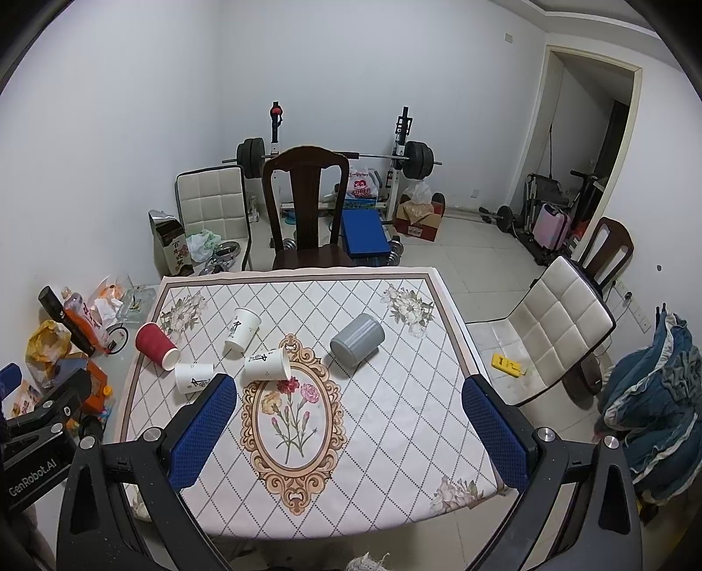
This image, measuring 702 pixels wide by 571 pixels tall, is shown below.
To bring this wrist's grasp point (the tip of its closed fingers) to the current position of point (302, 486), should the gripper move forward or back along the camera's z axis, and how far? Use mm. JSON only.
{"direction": "forward", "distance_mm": 286}

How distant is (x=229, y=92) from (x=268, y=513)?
97.98 inches

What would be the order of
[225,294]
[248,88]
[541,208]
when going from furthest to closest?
[541,208], [248,88], [225,294]

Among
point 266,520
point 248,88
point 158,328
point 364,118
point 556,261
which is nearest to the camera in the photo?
point 266,520

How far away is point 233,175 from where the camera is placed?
123.2 cm

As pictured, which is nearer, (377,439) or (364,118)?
(377,439)

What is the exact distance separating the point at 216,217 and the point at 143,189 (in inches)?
19.39

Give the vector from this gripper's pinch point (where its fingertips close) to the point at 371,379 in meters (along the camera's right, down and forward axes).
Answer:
(0.052, 0.146, 0.460)

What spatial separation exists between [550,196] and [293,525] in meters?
3.53

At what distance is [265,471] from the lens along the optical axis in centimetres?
42.6

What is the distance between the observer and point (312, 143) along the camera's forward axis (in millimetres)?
2033

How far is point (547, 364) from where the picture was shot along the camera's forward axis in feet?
2.92

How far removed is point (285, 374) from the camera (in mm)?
529

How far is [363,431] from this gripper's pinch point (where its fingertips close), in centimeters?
44.2

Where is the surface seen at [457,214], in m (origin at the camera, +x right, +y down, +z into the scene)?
(1.209, -0.932, 2.724)

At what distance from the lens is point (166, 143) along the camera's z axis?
991 millimetres

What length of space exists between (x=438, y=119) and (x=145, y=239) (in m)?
2.42

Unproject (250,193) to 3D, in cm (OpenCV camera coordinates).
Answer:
(-86.4, -93.6, 217.1)

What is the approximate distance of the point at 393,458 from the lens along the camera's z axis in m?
0.47

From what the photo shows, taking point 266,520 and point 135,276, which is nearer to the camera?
point 266,520

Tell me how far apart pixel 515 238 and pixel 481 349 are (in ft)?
7.43

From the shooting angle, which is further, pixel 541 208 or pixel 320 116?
pixel 541 208

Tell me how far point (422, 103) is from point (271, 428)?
250.4 cm

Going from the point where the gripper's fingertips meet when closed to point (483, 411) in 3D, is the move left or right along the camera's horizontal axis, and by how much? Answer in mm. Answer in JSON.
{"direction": "right", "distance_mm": 53}

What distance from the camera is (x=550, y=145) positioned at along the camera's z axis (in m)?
2.05

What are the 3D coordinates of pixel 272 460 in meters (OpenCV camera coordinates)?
(-0.147, 0.316, 0.444)

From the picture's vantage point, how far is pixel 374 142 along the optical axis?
6.866 ft
